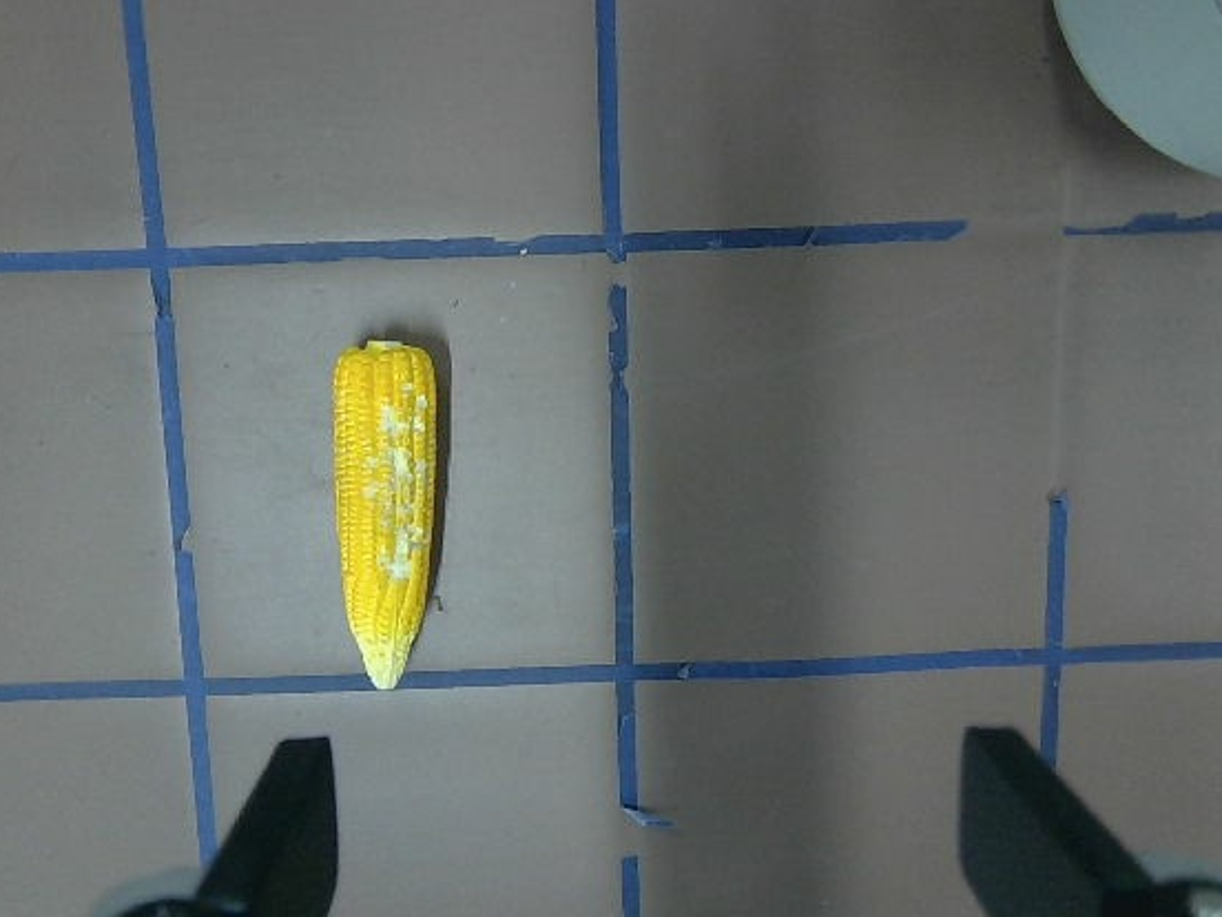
To fix the centring error on the corn, should the camera be rotated right or left?
Options: left | right
left

If the image centre were the origin and the x-axis pointed left, would the corn's x value be positive or negative?
Options: positive | negative
positive

